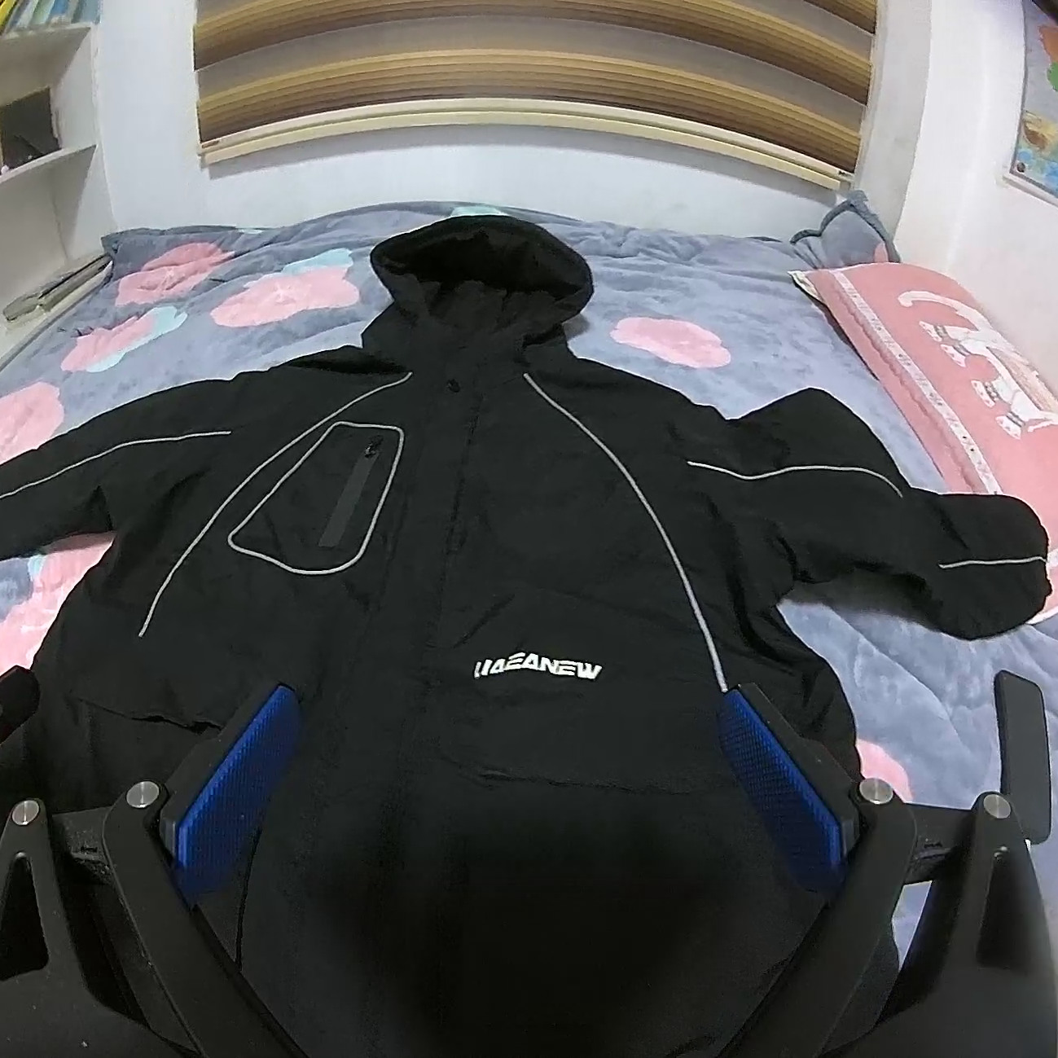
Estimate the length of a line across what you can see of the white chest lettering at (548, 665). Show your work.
True span ≈ 7.1 cm
Opposite edges: (475, 664), (601, 666)
Span in the image = √((601 - 475)² + (666 - 664)²) = 126 px
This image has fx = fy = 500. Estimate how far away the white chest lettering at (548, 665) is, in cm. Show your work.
Depth = focal length · true span / span in the image = 500 · 7.1 / 126 = 28.2 cm
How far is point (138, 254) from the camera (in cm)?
77.6
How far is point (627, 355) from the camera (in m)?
0.558
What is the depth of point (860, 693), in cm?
28.3
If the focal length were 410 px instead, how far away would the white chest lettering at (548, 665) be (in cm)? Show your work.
Depth = focal length · true span / span in the image = 410 · 7.1 / 126 = 23.1 cm
